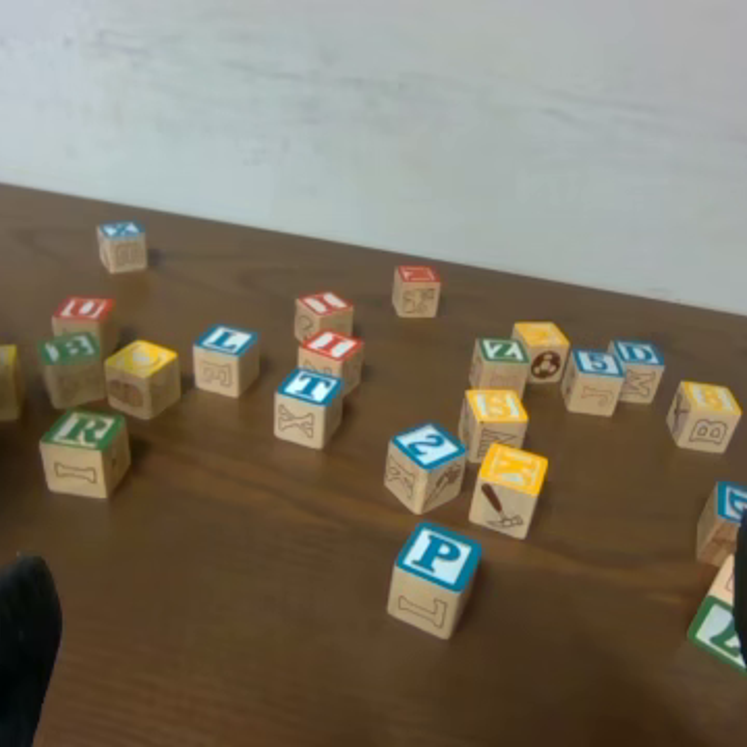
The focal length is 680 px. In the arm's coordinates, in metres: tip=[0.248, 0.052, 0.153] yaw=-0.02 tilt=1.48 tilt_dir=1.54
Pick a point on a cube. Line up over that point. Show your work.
Cube: at (436, 561)
Going straight down, the gripper lands: below the image
Offset right in the image ~ 0.028 m
Offset up in the image ~ 0.136 m
Image right, in the arm's axes = (cos(yaw), sin(yaw)) = (cos(-0.02), sin(-0.02)) = (1.000, -0.020)
Image up, in the arm's axes = (-sin(yaw), cos(yaw)) = (0.020, 1.000)
Move = offset right * image right + offset up * image up = 0.028 * (1.000, -0.020) + 0.136 * (0.020, 1.000) = (0.031, 0.135) m
New position = tip + move = (0.248, 0.052) + (0.031, 0.135) = (0.279, 0.187) m
Length of the move = sqrt(0.031**2 + 0.135**2) = 0.139 m
Lined up before the move (within 0.02 m)? 0.139 >= 0.02, so no
